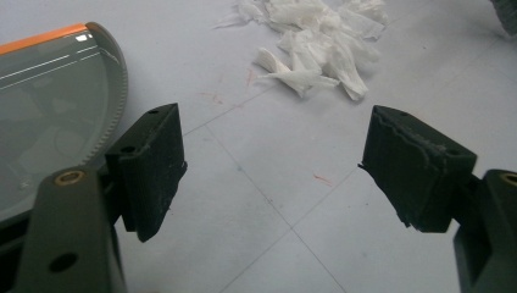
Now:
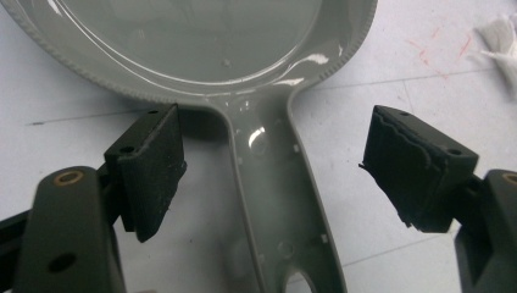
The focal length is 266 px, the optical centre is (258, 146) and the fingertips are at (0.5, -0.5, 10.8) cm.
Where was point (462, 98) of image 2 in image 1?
[261, 116]
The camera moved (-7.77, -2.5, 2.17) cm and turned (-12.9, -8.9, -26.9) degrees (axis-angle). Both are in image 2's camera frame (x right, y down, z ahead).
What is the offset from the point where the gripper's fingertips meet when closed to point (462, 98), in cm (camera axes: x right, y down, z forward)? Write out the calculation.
Same point in image 1: (261, 116)
Lens distortion: small
Corrected for the turn = (261, 116) rotated by (12.9, 8.9, 26.9) degrees = (331, 69)
Shift in x = 331 - 462 = -131 px
Pixels from centre = 331 - 258 = 73 px
Depth = (focal length · move right - pixels from centre · move ahead) / shift = (266 · (-7.77) - 73 · 2.17) / (-131) = (-2066.82 - 158.41) / (-131) = -2225.23 / (-131) = 17.0 cm
Right of the camera ≈ 13.2 cm
Down from the camera ≈ -3.1 cm
Offset = (right, down, depth) - fingertips = (13.2, -3.1, 17.0) - (0.5, -0.5, 10.8) = (12.7, -2.6, 6.2) cm
Is that point where the fingertips would close? no
